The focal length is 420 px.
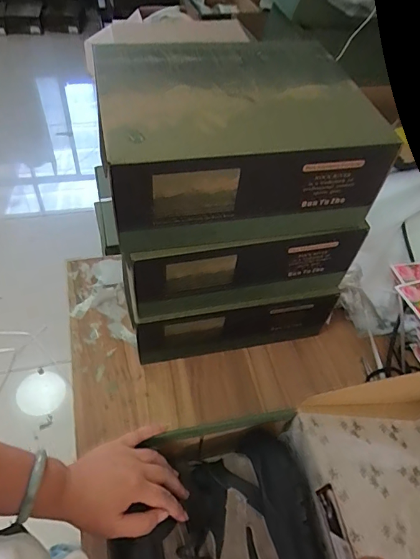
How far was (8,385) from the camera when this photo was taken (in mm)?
1453

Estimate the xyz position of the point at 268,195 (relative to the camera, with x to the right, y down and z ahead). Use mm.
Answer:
(68, -97, 483)

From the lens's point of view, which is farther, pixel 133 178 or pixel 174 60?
pixel 174 60

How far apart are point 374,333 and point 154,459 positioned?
0.478m

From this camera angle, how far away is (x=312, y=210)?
0.519m

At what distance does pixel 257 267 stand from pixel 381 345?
33.6cm

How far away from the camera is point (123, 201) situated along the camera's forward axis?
443mm

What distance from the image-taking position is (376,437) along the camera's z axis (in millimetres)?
557

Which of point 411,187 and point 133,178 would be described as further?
point 411,187

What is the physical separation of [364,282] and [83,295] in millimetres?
524

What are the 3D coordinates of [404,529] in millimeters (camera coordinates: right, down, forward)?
(221, 284, 476)

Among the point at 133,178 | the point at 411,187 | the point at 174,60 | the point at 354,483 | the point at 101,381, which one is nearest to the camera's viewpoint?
the point at 133,178

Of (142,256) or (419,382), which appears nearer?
(142,256)

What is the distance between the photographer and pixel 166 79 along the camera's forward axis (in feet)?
1.683

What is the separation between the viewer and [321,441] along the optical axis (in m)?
0.517

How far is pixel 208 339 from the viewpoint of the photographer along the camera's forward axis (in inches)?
26.63

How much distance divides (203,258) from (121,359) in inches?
10.66

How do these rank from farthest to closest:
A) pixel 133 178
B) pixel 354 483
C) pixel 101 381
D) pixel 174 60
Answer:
pixel 101 381 > pixel 174 60 > pixel 354 483 > pixel 133 178

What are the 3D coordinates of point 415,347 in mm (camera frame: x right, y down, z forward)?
(369, 121, 753)

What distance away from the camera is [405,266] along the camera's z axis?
2.673ft

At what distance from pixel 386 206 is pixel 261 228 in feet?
1.604

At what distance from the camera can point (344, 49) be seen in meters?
0.929

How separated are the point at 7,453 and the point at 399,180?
90.4cm
